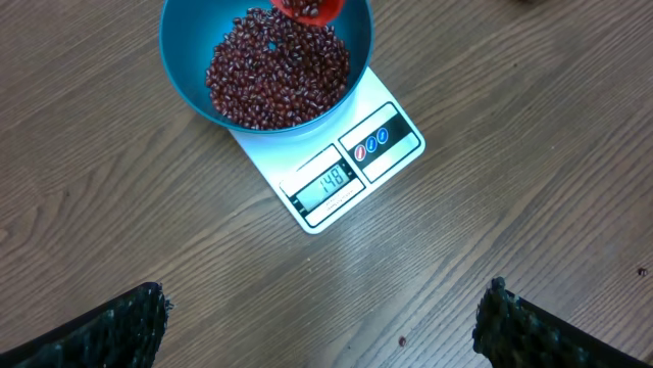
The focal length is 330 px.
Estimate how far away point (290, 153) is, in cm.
32.8
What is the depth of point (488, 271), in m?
0.339
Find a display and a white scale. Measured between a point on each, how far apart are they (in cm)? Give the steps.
Display: at (324, 185), depth ≈ 33.0 cm
White scale: at (324, 164), depth ≈ 32.9 cm
Difference in the image plane ≈ 2.1 cm
Depth difference = 33.0 - 32.9 = 0.1 cm
Total distance = √(difference in the image plane² + depth difference²) = √(2.1² + 0.1²) = 2.1 cm
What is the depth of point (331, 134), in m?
0.332
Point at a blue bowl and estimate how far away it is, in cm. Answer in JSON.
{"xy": [196, 19], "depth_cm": 29.0}
